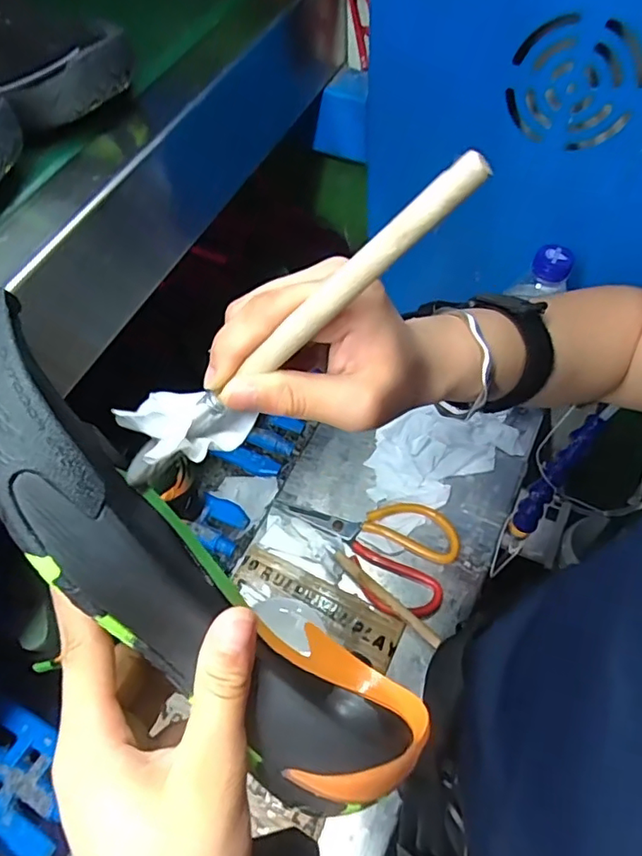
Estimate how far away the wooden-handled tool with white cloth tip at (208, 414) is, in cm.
20.4
